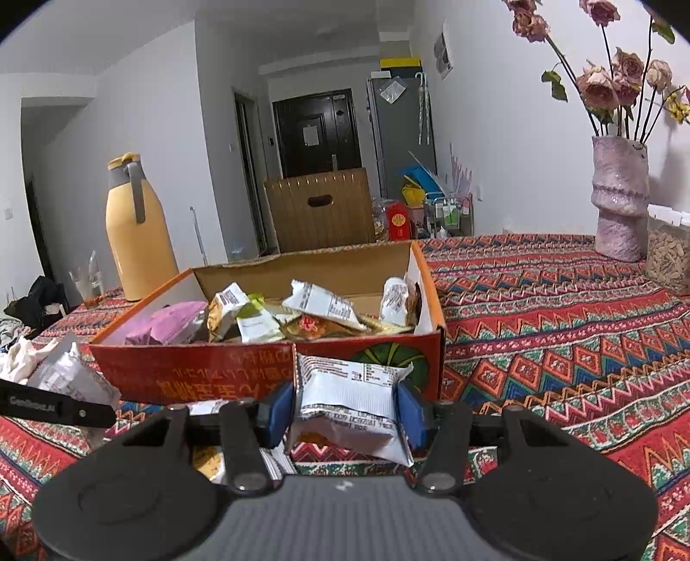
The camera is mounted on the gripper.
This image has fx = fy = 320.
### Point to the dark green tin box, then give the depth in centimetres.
Can't see any dark green tin box.

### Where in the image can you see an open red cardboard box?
(207,371)

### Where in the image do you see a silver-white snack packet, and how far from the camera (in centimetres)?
(349,401), 13 centimeters

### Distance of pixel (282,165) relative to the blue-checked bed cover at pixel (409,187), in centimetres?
Blue-checked bed cover not visible.

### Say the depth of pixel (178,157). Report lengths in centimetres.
236

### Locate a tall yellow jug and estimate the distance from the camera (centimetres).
(138,233), 53 centimeters

